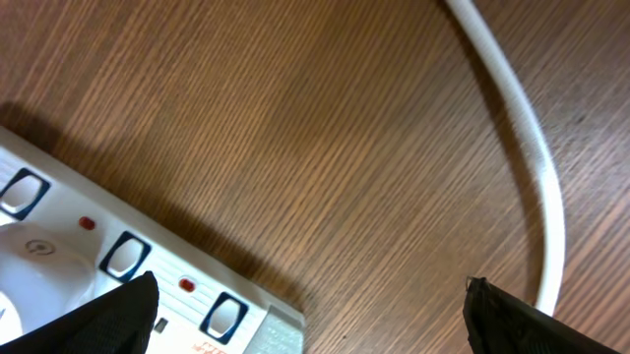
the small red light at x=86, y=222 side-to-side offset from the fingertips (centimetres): 10.4 left
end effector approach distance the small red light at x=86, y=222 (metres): 0.051
